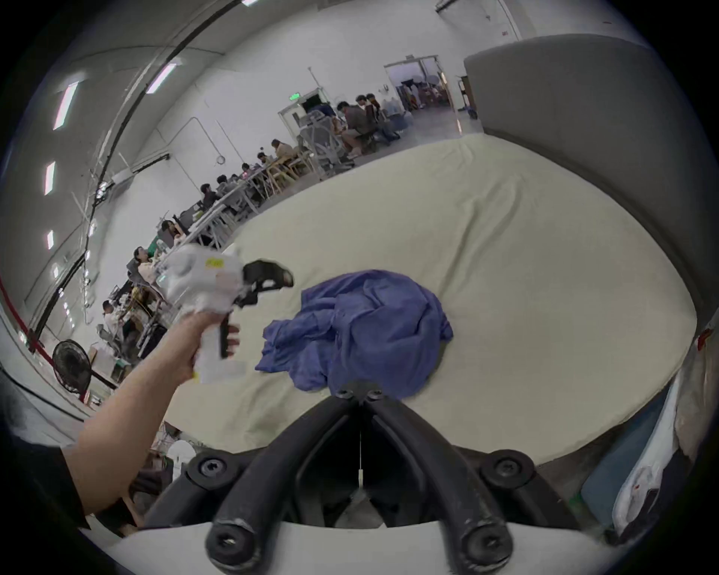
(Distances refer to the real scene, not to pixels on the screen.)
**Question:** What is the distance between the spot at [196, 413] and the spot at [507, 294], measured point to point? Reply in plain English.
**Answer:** Close to 30.4 in.

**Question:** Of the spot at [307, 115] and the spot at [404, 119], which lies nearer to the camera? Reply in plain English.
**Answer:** That's the spot at [307, 115].

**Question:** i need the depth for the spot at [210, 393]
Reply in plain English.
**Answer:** It's about 16.7 in away.

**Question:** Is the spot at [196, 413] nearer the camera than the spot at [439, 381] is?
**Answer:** no

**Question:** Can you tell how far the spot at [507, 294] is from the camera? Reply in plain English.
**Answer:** 12.0 in.

